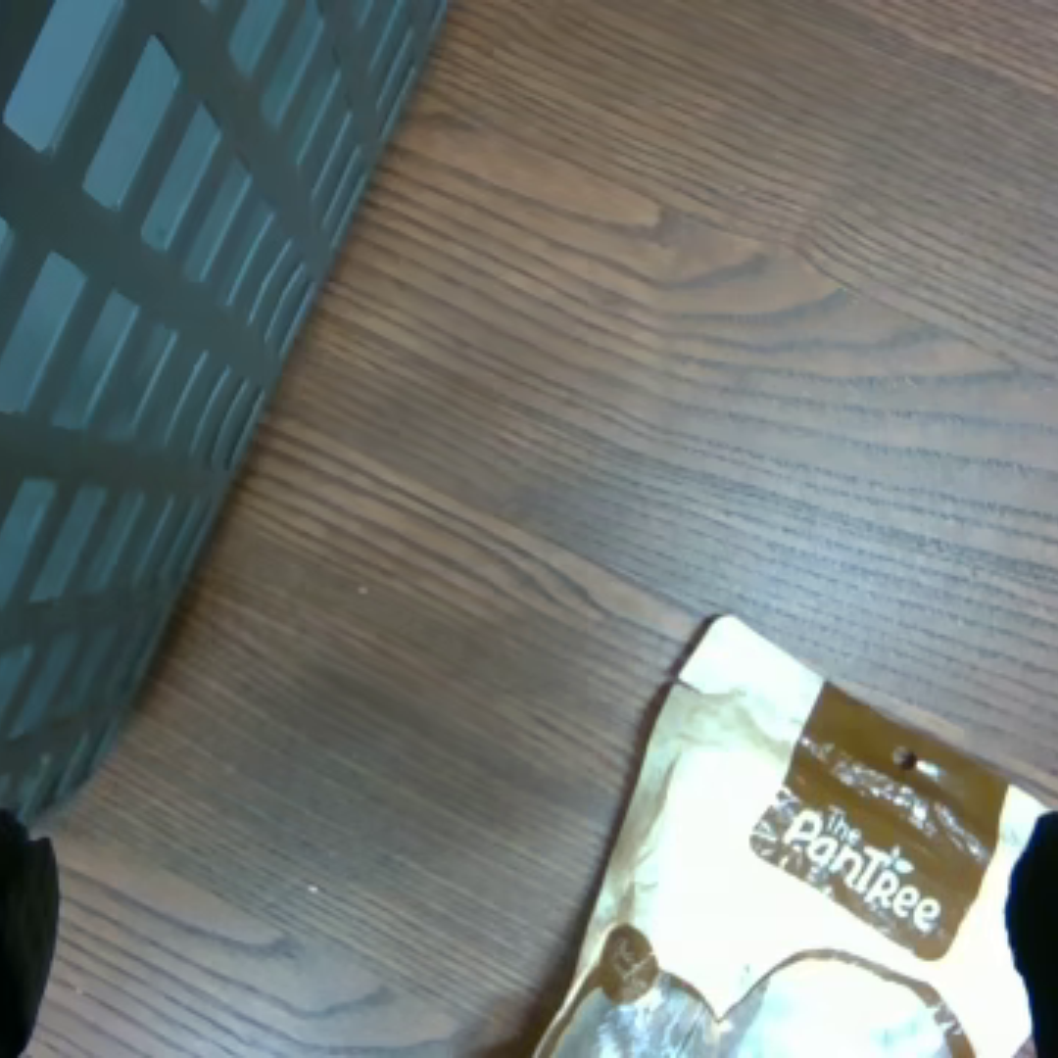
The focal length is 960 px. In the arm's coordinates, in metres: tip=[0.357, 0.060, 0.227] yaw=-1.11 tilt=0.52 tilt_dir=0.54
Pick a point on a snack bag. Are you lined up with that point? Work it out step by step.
Snack bag: at (797, 915)
Going straight down, the gripper lands at: (527, 669)
Error right in the picture: about 0.087 m
Error up in the picture: about -0.075 m
Picture right, in the arm's axes = (cos(yaw), sin(yaw)) = (cos(-1.11), sin(-1.11)) = (0.445, -0.896)
Picture up, in the arm's axes = (-sin(yaw), cos(yaw)) = (0.896, 0.445)
Move = error right * picture right + error up * picture up = 0.087 * (0.445, -0.896) + (-0.075) * (0.896, 0.445) = (-0.028, -0.111) m
Target = tip + move = (0.357, 0.060) + (-0.028, -0.111) = (0.329, -0.051) m
Length of the move = sqrt((-0.028)^2 + (-0.111)^2) = 0.114 m
Lined up (within 0.02 m)? 0.114 >= 0.02, so no
